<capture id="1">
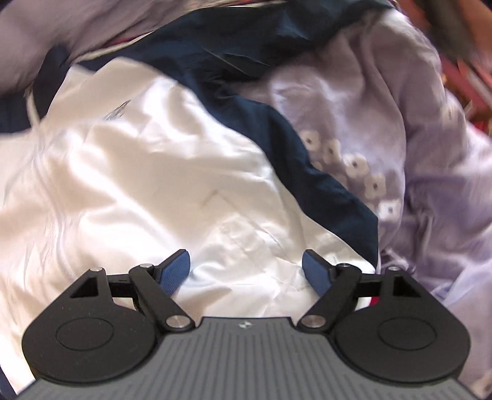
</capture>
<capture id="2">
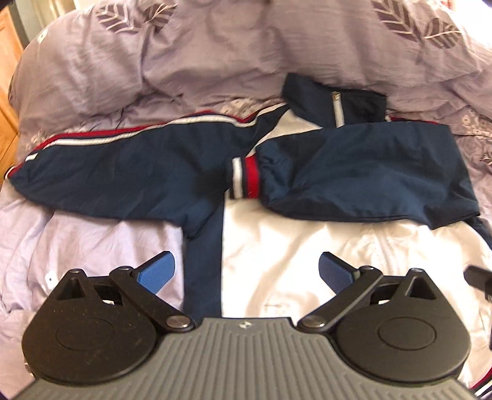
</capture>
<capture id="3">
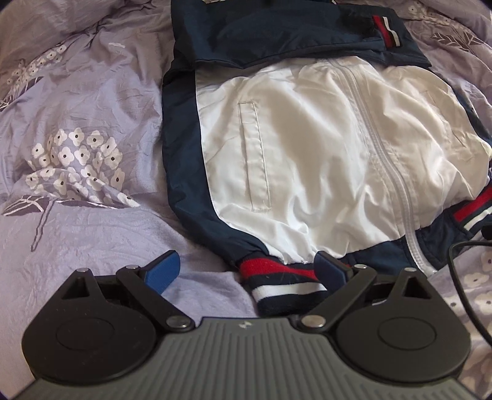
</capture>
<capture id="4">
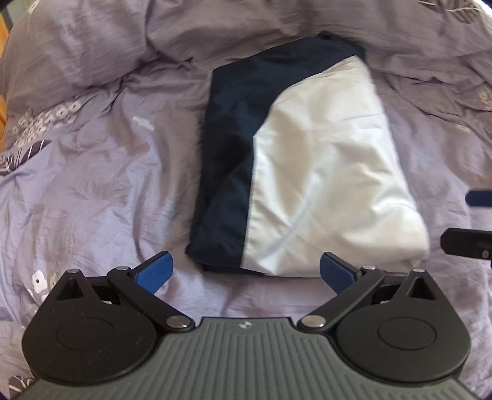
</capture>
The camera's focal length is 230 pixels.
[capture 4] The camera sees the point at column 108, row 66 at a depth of 273 mm.
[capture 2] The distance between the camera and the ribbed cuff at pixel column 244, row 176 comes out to 294 mm.
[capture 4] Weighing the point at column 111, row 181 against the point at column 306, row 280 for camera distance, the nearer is the point at column 306, row 280.
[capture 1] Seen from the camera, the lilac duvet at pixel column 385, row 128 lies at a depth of 200 mm.
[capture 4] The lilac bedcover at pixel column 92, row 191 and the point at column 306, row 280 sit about 247 mm from each other.
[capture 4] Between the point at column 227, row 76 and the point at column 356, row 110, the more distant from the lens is the point at column 227, row 76.
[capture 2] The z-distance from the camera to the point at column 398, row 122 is 308 mm.
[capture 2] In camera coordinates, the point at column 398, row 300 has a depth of 63 mm.
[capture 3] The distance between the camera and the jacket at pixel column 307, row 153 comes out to 220 mm.
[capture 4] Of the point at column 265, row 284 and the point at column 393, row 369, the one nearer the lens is the point at column 393, row 369.
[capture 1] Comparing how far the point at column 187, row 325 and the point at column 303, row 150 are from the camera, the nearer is the point at column 187, row 325.
